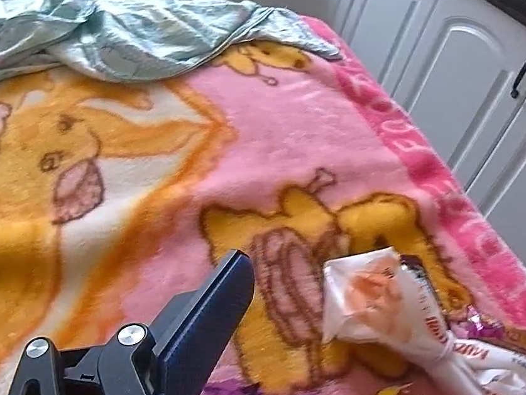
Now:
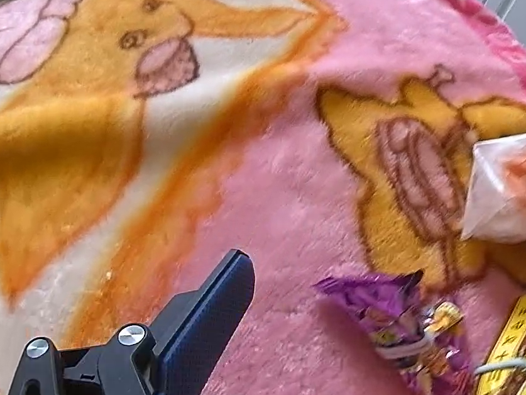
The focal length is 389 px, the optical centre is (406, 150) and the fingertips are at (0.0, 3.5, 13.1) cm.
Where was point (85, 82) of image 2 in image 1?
[14, 205]
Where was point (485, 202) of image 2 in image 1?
[333, 316]
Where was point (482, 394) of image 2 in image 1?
out of view
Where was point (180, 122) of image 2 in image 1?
[88, 248]
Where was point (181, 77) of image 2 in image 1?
[90, 201]
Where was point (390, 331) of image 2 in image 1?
out of view
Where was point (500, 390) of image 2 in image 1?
out of view
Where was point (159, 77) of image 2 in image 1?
[72, 201]
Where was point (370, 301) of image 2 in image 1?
out of view
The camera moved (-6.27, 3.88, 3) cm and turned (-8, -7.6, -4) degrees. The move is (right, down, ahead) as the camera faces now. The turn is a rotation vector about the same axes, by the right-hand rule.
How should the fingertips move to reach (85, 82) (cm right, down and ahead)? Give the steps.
In image 1: (14, 205)
Lens distortion: too large to triangulate
Depth by eye ≈ 18.8 cm
Right of the camera ≈ -21.2 cm
Down from the camera ≈ -4.5 cm
From the fingertips = (right, down, depth) - fingertips = (-21.2, -4.5, 18.8) - (0.0, 3.5, 13.1) = (-21.2, -8.0, 5.7) cm
Between the fingers? no
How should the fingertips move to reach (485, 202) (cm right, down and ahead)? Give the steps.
In image 1: (333, 316)
Lens distortion: too large to triangulate
Depth by eye ≈ 20.5 cm
Right of the camera = (x - centre x) × depth / focal length = (485 - 406) × 20.5 / 389 = 4.2 cm
Down from the camera = (y - centre y) × depth / focal length = (202 - 150) × 20.5 / 389 = 2.7 cm
From the fingertips = (right, down, depth) - fingertips = (4.2, 2.7, 20.5) - (0.0, 3.5, 13.1) = (4.2, -0.8, 7.4) cm
Between the fingers? no
